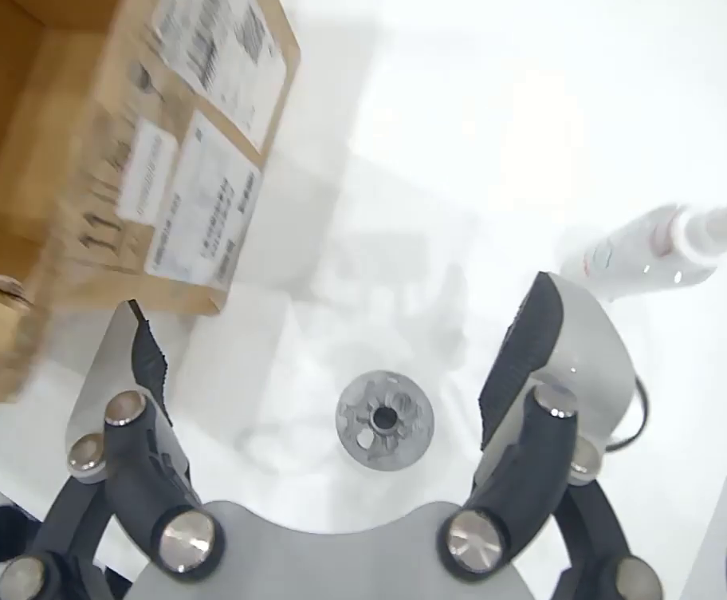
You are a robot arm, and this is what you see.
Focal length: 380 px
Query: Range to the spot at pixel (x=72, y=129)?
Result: approx. 332 mm
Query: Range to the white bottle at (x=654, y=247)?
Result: approx. 167 mm
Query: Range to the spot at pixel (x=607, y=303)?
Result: approx. 261 mm
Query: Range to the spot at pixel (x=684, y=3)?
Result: approx. 250 mm
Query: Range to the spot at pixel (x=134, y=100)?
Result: approx. 167 mm
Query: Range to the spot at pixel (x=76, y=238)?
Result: approx. 164 mm
